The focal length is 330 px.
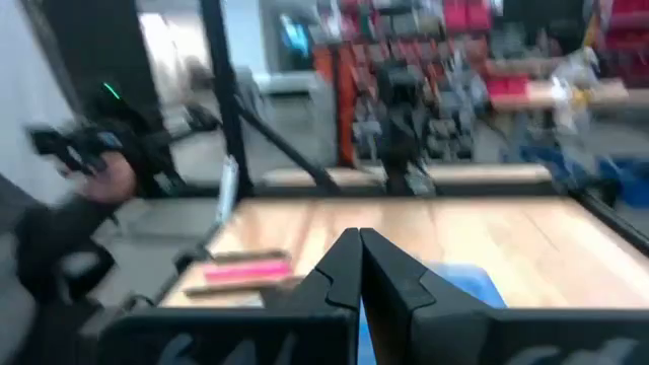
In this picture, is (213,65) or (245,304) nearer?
(245,304)

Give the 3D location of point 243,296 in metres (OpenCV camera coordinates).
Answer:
(-0.120, 0.164, 0.477)

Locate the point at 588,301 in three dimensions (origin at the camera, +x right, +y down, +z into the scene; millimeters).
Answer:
(340, 152, 421)

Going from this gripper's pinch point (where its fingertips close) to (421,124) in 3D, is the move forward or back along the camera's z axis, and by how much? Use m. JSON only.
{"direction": "forward", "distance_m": 0.406}

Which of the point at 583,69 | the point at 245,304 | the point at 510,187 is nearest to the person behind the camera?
the point at 245,304

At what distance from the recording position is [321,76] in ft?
7.891

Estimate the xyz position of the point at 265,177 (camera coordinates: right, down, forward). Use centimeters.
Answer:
(-15.5, -1.6, 83.3)

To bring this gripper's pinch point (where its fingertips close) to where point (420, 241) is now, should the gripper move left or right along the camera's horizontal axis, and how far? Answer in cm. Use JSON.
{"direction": "right", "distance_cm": 15.3}

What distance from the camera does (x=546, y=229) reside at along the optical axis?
57.1 centimetres

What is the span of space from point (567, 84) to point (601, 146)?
114.0 cm

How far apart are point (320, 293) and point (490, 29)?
2251 millimetres

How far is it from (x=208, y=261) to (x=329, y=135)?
2043 millimetres

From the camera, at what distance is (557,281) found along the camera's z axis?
18.06 inches

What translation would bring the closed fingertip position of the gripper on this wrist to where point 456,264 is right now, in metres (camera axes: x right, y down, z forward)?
(0.192, 0.105, 0.398)

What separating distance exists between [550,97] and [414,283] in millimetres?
2272

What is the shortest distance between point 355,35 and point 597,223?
192.2cm

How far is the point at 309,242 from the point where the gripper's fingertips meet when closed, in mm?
491

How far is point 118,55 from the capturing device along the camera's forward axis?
7.680 ft

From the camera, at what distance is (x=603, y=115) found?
3.392 metres

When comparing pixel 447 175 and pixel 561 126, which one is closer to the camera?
pixel 447 175

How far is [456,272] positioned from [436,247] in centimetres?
8.1

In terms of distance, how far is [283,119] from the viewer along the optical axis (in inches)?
141.66

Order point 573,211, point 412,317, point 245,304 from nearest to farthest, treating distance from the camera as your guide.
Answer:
point 412,317
point 245,304
point 573,211

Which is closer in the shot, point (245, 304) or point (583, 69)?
point (245, 304)

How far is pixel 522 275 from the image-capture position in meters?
0.475

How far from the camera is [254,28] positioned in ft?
13.418

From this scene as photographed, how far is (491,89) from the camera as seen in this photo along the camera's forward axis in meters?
2.018
